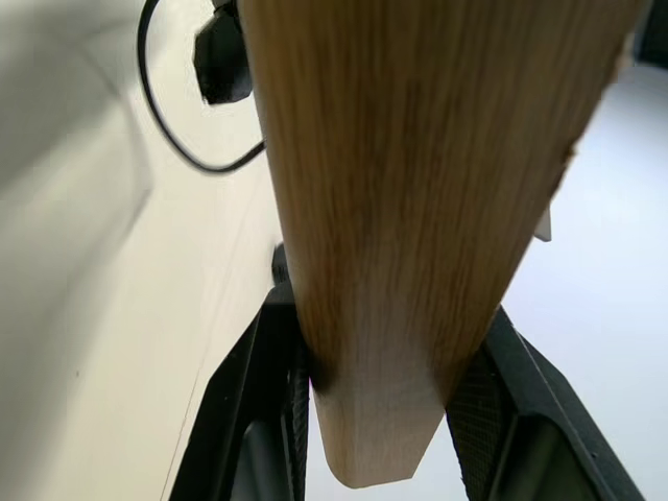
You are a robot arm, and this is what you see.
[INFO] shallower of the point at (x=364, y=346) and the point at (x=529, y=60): point at (x=529, y=60)
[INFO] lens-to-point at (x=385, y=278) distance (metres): 0.055
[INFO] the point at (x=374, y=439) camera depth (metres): 0.096
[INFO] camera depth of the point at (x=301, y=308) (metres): 0.066
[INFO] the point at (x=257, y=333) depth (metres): 0.070
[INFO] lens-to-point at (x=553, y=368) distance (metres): 0.064
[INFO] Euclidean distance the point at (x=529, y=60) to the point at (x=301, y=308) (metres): 0.045
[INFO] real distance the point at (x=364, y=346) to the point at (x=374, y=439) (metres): 0.044
